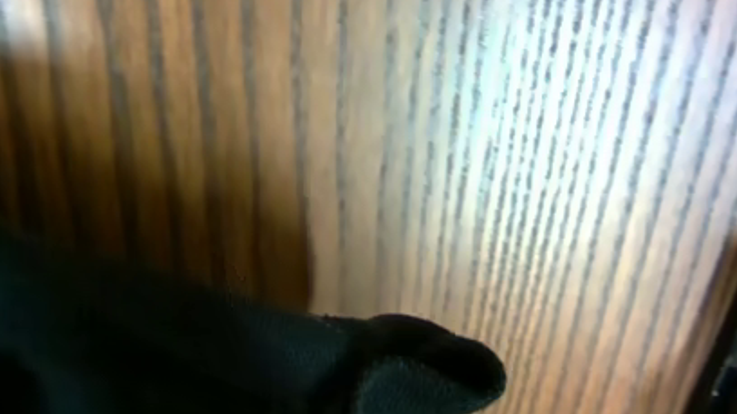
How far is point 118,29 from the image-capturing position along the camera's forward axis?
0.117 meters

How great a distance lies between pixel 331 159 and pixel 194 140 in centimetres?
3.2

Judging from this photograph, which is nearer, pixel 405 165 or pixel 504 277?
pixel 405 165

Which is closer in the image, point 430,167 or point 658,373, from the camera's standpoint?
point 430,167

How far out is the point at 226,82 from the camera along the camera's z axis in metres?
0.127

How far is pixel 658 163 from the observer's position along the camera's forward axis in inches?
6.33

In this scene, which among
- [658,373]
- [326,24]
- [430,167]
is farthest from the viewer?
[658,373]

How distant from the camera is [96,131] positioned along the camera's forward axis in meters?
0.124

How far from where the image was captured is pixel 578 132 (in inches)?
5.97

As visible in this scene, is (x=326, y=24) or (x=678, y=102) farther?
(x=678, y=102)

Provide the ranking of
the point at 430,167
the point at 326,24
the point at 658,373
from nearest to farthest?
the point at 326,24 < the point at 430,167 < the point at 658,373

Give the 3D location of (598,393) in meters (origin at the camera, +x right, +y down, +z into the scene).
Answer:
(0.073, 0.060, 0.193)

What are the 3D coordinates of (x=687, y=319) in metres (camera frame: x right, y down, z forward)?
(0.096, 0.034, 0.188)

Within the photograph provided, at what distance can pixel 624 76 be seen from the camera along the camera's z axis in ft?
0.486

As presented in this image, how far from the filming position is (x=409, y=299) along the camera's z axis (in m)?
0.161

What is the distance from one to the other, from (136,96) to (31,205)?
0.036m

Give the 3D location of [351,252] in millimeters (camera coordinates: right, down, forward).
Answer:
(-5, 12, 151)

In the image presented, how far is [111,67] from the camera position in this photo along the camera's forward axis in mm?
119

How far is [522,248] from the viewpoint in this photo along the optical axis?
0.163 meters

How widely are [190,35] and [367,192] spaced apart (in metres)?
0.055

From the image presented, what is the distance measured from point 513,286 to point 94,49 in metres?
0.122
